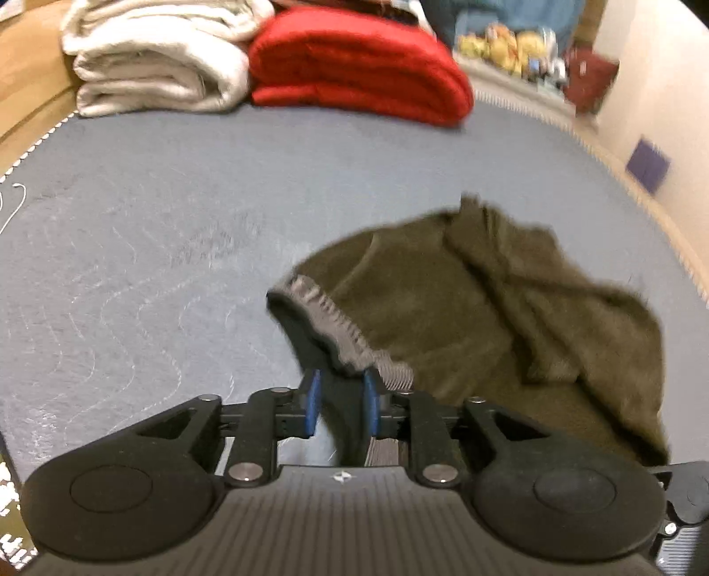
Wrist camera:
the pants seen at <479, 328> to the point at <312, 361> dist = 0.196 m
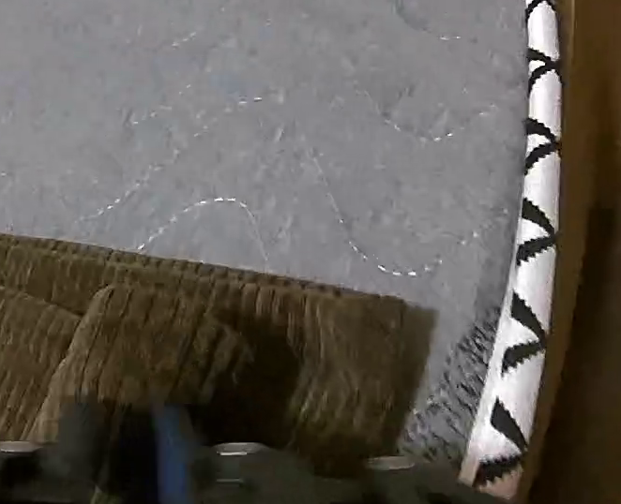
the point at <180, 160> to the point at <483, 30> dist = 0.150 m
